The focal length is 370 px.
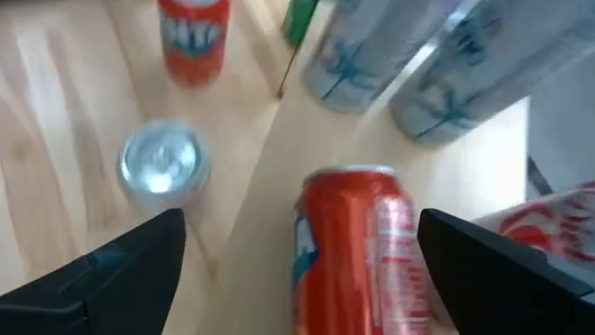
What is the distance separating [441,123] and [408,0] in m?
0.096

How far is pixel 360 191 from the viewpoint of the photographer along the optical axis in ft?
0.598

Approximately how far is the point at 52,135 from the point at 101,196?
0.081 metres

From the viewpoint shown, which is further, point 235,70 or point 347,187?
point 235,70

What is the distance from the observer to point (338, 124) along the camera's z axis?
260 mm

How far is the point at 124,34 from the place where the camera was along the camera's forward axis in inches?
15.93

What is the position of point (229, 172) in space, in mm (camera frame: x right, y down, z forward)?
(-71, 5, 378)

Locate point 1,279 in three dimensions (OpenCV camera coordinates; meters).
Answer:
(-0.248, 0.094, 0.291)

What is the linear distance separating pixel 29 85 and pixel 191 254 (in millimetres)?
240

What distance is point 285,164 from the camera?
0.238m

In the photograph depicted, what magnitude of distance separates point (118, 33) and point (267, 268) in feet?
1.120

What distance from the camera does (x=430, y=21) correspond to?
180mm

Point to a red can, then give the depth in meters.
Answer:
(353,275), 0.168 meters

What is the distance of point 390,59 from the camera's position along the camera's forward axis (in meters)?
0.205

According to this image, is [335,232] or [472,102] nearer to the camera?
[335,232]

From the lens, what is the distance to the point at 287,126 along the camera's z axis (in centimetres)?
24.9

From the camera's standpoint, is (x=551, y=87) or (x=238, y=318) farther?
(x=551, y=87)

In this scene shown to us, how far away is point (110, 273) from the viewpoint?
6.6 cm
